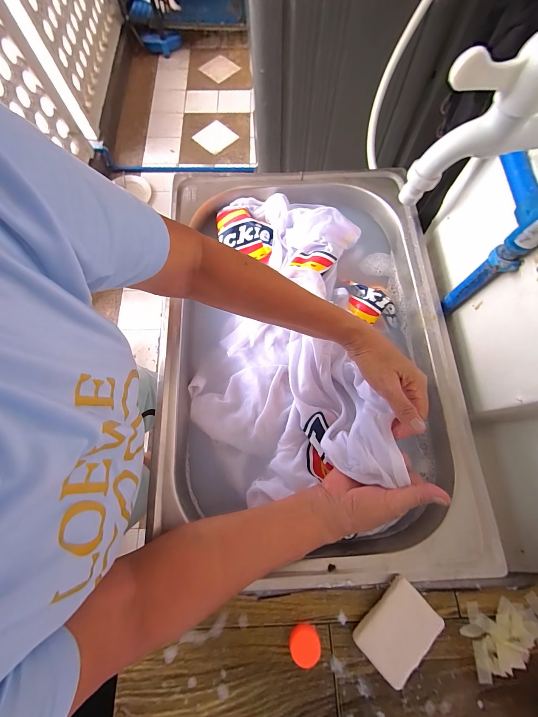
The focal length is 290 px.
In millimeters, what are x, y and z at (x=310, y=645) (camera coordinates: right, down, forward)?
(42, 290, 289)

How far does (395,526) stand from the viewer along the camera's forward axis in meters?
0.363

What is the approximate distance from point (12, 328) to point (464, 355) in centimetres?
49.9

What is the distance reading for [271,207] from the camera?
48.9 centimetres

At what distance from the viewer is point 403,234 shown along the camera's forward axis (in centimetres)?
45.7

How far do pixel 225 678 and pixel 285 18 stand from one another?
3.537 feet

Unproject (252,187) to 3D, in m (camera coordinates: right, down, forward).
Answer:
(-0.028, -0.297, 0.494)

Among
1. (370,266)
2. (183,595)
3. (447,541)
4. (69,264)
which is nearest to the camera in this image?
(69,264)

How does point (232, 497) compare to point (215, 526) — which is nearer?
point (215, 526)

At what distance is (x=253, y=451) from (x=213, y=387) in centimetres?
11.1

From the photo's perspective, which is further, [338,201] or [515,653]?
[338,201]

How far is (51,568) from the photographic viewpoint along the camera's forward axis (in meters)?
0.158

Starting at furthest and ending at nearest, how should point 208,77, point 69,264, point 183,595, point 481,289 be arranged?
point 208,77
point 481,289
point 183,595
point 69,264

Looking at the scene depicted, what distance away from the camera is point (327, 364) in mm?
413

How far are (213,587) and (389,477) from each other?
0.206 metres

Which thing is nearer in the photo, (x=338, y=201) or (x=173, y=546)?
(x=173, y=546)

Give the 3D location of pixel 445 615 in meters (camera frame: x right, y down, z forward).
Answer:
(0.187, 0.272, 0.302)

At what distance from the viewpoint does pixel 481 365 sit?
1.253 ft

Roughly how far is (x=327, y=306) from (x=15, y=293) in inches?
10.51

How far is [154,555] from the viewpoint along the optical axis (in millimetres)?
285

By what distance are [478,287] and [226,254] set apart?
1.070 feet

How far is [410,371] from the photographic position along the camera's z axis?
311mm

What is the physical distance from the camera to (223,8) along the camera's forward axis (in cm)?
170.0
